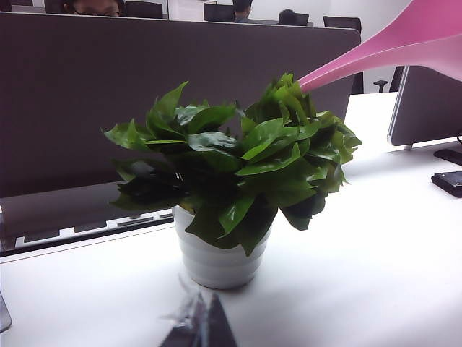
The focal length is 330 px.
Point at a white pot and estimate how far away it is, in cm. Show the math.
Position in the image: (215, 267)
Edge pixels: (180, 243), (260, 262)
Size in pixels = √((260 - 180)² + (262 - 243)²) = 82 px
Real size ≈ 12.0 cm
Depth = focal length · real size / size in pixels = 330 · 12.0 / 82 = 48.3 cm
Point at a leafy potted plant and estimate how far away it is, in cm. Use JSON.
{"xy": [228, 183], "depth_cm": 32.4}
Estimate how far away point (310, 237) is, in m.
0.60
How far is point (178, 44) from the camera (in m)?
0.62
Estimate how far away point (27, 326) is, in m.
0.41
